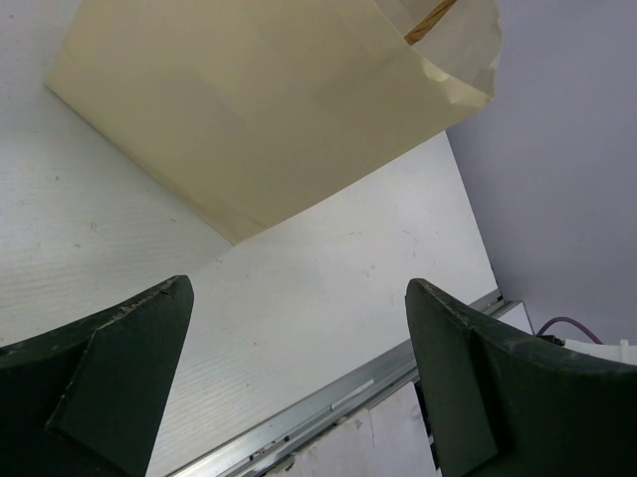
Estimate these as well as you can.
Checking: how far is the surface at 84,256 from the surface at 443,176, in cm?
About 59.2 cm.

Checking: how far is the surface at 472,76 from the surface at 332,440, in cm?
About 35.4 cm.

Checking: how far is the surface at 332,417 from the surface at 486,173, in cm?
About 57.9 cm.

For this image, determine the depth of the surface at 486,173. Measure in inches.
About 30.3 in.

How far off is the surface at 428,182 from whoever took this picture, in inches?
About 26.2 in.

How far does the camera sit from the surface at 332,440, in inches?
About 15.7 in.

